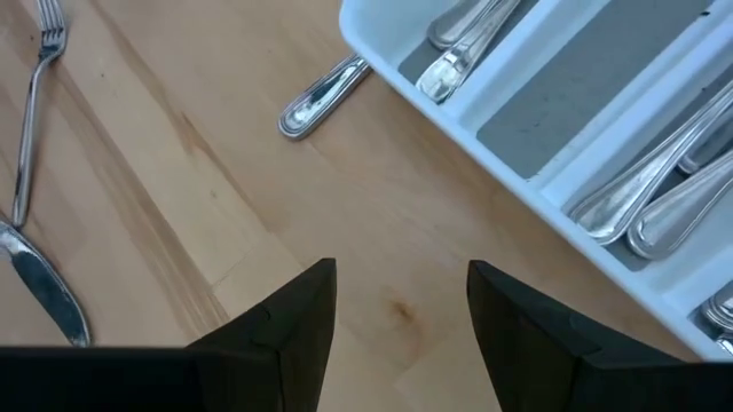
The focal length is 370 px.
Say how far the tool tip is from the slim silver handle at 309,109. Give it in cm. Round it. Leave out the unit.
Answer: 13
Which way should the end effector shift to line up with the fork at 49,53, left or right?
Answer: left
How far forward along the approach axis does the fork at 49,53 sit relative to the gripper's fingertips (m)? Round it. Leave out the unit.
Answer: 0.19
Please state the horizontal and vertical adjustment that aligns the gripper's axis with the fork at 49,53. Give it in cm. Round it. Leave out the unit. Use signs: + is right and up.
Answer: (-24, 7)
